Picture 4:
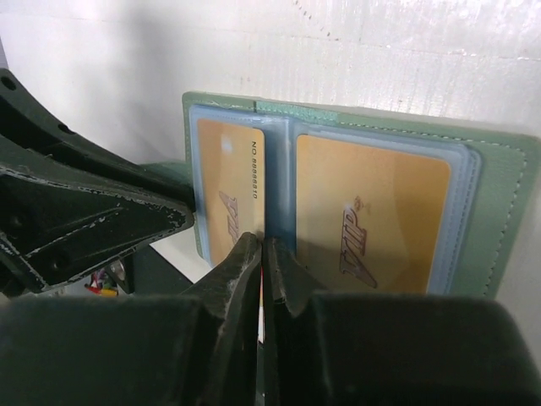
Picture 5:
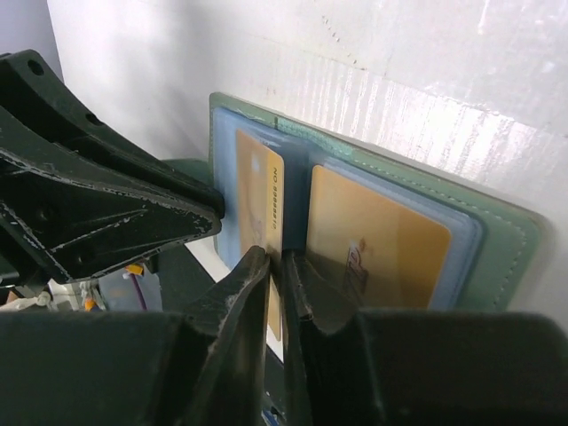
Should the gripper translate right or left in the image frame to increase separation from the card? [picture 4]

left

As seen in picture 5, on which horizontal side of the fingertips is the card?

right

